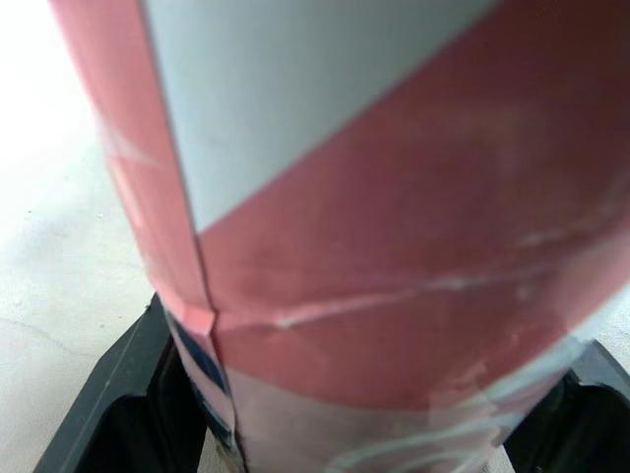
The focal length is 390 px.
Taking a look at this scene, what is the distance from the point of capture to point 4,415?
0.089 m

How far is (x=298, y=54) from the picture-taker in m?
0.039

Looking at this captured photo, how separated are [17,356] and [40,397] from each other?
0.047ft

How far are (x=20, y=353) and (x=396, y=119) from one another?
111mm

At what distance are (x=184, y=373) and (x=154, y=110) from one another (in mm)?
43

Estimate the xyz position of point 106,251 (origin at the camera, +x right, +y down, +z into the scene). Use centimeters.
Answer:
(-6.7, 0.5, 12.2)

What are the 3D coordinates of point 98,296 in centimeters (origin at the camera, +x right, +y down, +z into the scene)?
(-6.3, 1.7, 11.1)

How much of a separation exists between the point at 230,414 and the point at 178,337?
0.015m

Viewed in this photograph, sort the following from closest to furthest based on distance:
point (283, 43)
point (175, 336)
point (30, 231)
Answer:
1. point (283, 43)
2. point (175, 336)
3. point (30, 231)

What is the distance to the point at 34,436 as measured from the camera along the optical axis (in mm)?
87

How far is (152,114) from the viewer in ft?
0.154

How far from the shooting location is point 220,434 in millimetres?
67

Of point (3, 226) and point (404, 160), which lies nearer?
point (404, 160)

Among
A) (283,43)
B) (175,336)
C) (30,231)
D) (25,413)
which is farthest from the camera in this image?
(30,231)

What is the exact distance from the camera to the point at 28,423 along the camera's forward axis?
0.290 feet

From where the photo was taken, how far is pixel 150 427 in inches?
2.43

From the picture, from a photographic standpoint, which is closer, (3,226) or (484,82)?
(484,82)

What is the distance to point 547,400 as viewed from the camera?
6.4 cm

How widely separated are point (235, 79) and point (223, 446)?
0.062 meters

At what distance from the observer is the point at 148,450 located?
63mm

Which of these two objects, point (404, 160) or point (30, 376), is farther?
point (30, 376)

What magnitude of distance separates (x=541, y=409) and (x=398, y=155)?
53mm

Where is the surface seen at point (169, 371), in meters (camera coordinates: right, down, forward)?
(-0.024, 0.022, 0.063)
